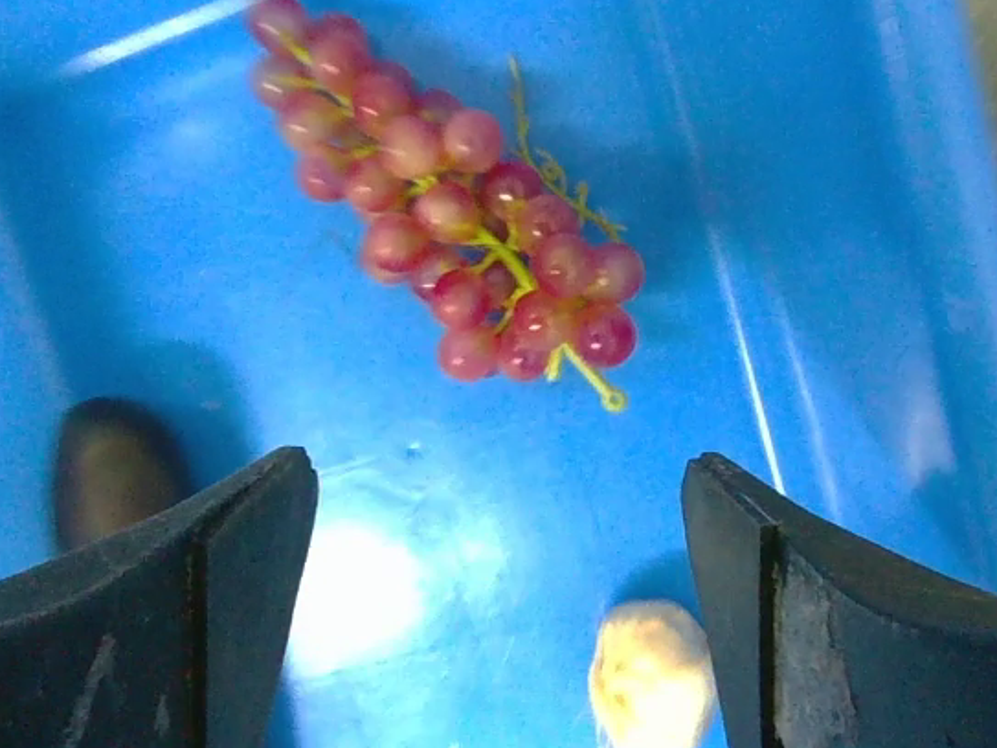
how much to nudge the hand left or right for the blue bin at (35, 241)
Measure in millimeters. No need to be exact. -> left by 170
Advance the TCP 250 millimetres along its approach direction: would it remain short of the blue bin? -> No.
